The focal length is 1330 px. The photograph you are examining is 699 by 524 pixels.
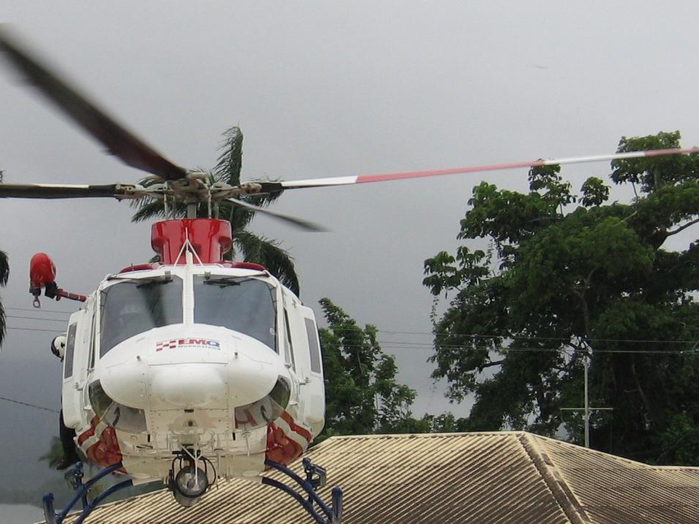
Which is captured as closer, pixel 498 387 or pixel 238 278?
pixel 238 278

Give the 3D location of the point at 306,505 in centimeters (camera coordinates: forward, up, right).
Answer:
(1388, -255, -45)

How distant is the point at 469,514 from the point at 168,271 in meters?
12.7

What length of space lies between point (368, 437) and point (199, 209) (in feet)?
53.9

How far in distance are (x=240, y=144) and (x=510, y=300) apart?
14979 mm

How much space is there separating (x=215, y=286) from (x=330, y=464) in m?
16.4

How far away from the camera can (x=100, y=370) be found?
36.7 ft

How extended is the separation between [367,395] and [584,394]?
8.70 m

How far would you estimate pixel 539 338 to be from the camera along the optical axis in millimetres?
47781

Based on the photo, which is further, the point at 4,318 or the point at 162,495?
the point at 4,318

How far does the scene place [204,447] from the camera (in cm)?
1150

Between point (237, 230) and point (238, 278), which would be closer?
point (238, 278)

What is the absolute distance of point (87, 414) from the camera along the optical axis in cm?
1189

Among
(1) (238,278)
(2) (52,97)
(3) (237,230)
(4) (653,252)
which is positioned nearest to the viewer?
(2) (52,97)

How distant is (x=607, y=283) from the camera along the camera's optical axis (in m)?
47.4

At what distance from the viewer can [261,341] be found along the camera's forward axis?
11.7 meters

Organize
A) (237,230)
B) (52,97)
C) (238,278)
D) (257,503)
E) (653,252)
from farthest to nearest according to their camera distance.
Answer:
1. (653,252)
2. (237,230)
3. (257,503)
4. (238,278)
5. (52,97)

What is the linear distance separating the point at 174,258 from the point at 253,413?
2288mm

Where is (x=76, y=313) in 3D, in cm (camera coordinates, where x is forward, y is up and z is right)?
(1287, -50, -266)

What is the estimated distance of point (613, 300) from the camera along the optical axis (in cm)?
4669

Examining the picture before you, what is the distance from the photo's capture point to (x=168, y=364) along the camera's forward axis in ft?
35.1

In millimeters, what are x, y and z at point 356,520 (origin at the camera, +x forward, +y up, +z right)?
(23917, -4668, 124)

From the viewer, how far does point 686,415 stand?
46.8 meters
